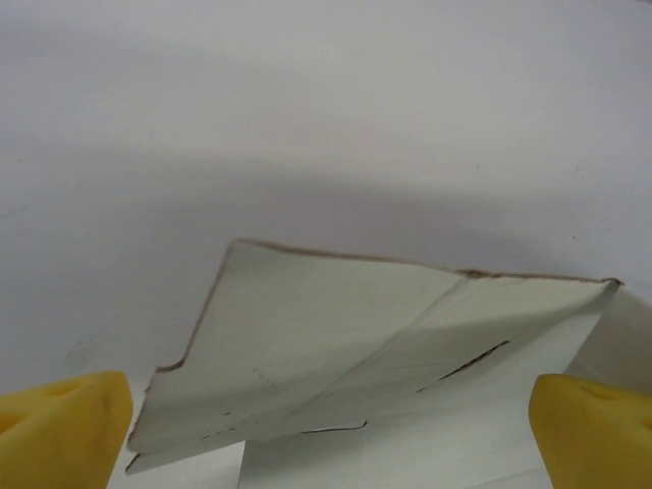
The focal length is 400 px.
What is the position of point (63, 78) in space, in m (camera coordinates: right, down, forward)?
(-0.153, -0.098, 0.234)

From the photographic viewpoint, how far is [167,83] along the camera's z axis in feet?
0.838

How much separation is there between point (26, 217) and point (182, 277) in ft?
0.268

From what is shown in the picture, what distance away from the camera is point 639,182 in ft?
1.241

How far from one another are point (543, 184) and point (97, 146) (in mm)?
332

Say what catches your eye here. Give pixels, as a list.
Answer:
- paper box [336,326]

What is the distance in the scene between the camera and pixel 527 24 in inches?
16.90

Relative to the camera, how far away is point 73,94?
0.232 meters

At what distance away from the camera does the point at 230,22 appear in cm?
29.3

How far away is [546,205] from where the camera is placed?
324 mm

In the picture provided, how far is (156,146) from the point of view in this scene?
0.236 m

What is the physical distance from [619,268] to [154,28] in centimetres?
39.7

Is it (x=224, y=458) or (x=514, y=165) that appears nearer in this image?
(x=224, y=458)

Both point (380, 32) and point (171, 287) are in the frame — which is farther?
point (380, 32)

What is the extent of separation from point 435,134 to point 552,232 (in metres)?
0.121

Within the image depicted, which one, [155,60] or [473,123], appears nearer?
[155,60]

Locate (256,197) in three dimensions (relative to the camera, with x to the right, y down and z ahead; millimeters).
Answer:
(-40, -29, 243)

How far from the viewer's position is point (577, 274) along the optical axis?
305mm
